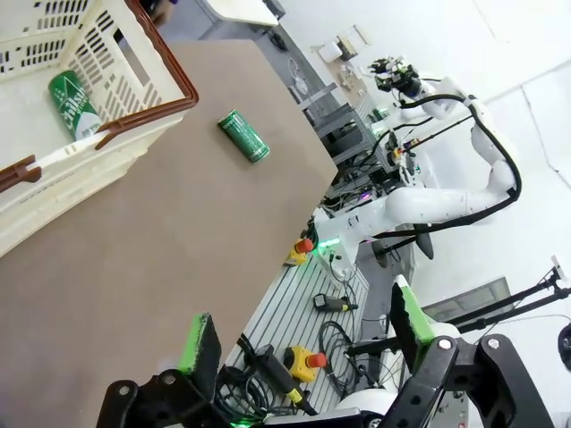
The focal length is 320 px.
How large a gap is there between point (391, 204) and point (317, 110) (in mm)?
3053

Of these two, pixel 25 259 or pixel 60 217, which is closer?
pixel 25 259

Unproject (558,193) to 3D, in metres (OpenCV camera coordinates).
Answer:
(3.164, -0.286, 2.816)

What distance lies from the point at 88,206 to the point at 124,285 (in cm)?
12.7

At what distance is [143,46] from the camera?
0.359m

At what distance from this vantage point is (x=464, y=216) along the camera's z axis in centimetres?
84.3

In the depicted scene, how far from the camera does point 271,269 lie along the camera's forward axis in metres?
0.688

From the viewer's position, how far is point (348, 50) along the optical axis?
105.21 inches

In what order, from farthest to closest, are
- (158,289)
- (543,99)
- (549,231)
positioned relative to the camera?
(543,99)
(549,231)
(158,289)

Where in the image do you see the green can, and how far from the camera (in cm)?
(242, 134), 73.1 cm

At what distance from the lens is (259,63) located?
1051 millimetres

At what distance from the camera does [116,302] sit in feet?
1.295

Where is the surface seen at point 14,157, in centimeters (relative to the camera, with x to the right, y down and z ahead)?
(-37.3, -8.3, 33.1)

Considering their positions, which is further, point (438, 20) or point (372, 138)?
point (438, 20)

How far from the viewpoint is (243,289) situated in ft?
1.967

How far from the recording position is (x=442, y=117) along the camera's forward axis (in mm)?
1053

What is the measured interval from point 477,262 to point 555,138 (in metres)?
2.098

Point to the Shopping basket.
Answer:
[134, 54]

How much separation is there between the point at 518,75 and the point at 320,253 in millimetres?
3864
